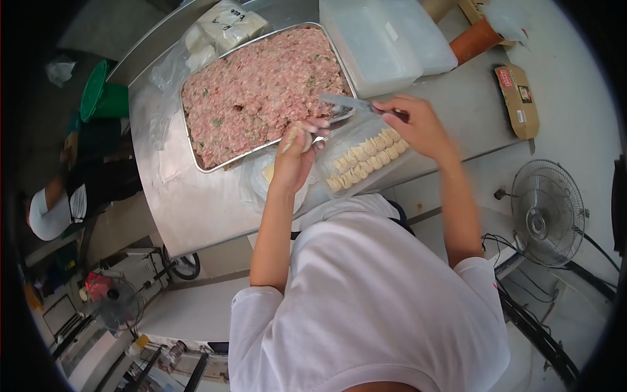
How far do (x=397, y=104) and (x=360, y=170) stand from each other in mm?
276

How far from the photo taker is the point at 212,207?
0.594 metres

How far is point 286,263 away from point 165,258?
6.238 ft

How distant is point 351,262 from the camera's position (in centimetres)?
31.1

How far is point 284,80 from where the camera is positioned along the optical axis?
420 millimetres

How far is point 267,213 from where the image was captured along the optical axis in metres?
0.369

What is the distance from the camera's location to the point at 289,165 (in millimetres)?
330

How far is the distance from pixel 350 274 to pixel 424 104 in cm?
28.2

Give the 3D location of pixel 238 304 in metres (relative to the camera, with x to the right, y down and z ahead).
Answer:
(-0.162, 0.194, 0.334)

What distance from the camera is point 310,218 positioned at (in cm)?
52.4

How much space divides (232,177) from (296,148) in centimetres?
34.3

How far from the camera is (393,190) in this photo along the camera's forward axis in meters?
1.424

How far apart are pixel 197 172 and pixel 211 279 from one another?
4.458 ft

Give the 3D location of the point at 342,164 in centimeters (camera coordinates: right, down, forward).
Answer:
(5.7, -10.9, 53.8)

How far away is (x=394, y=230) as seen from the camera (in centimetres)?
36.9

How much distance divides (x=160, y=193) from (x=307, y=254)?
2.007ft

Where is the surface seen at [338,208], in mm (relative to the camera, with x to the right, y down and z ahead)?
(43, 7, 498)

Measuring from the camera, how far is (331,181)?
1.822ft
